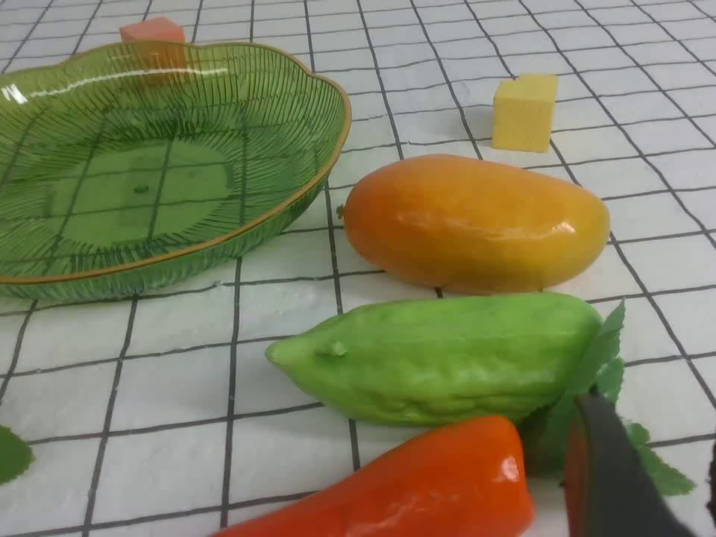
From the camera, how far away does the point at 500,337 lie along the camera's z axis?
0.792 ft

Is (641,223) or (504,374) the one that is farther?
(641,223)

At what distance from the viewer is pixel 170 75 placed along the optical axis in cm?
47.6

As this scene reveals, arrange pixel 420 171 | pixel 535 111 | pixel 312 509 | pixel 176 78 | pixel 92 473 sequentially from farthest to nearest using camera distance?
1. pixel 176 78
2. pixel 535 111
3. pixel 420 171
4. pixel 92 473
5. pixel 312 509

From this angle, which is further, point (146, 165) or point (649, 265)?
point (146, 165)

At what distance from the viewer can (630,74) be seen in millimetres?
499

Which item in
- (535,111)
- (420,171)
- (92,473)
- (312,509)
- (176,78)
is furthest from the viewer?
(176,78)

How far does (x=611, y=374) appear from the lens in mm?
230

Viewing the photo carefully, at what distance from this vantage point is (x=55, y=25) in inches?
24.00

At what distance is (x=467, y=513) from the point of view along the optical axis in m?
0.21

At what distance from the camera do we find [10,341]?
330mm

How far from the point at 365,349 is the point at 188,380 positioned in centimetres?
9.7

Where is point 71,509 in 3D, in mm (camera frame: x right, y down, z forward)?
(-107, 90, 260)

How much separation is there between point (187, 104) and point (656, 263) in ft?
1.05

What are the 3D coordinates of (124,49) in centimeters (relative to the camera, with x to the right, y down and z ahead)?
(-15.7, -14.8, 47.4)

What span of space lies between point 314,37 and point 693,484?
468 millimetres

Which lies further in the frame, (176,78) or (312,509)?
(176,78)

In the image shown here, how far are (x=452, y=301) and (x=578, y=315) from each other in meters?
0.05

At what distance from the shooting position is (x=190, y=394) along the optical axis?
11.67 inches

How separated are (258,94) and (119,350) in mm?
217

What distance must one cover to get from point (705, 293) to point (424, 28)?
0.36 m

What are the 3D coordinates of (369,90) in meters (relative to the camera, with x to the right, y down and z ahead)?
(0.009, -0.132, 0.506)

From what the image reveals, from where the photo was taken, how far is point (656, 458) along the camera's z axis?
244mm
